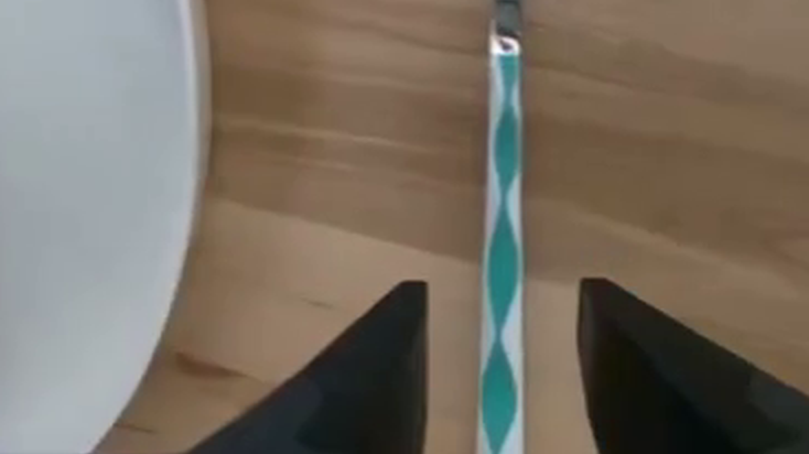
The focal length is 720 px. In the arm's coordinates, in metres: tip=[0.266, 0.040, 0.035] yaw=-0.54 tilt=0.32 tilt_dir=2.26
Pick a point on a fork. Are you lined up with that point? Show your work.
Fork: pixel (499, 120)
Spot straight below the gripper: (560, 217)
Offset right in the picture ≈ -0.013 m
Offset up in the picture ≈ 0.021 m
Picture right, in the arm's axes = (cos(yaw), sin(yaw)) = (cos(-0.54), sin(-0.54)) = (0.858, -0.514)
Picture up, in the arm's axes = (-sin(yaw), cos(yaw)) = (0.514, 0.858)
Move = offset right * picture right + offset up * picture up = -0.013 * (0.858, -0.514) + 0.021 * (0.514, 0.858) = (0.000, 0.025) m
Target = tip + move = (0.266, 0.040) + (0.000, 0.025) = (0.266, 0.065) m
Distance to move = sqrt(0.000^2 + 0.025^2) = 0.025 m
Lined up (within 0.02 m)? 0.025 >= 0.02, so no
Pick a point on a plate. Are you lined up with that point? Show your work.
Plate: pixel (34, 76)
Spot straight below the gripper: (560, 217)
Offset right in the picture ≈ -0.133 m
Offset up in the picture ≈ 0.027 m
Picture right, in the arm's axes = (cos(yaw), sin(yaw)) = (cos(-0.54), sin(-0.54)) = (0.858, -0.514)
Picture up, in the arm's axes = (-sin(yaw), cos(yaw)) = (0.514, 0.858)
Move = offset right * picture right + offset up * picture up = -0.133 * (0.858, -0.514) + 0.027 * (0.514, 0.858) = (-0.100, 0.092) m
Target = tip + move = (0.266, 0.040) + (-0.100, 0.092) = (0.166, 0.132) m
Distance to move = sqrt((-0.100)^2 + 0.092^2) = 0.136 m
Lined up (within 0.02 m)? 0.136 >= 0.02, so no
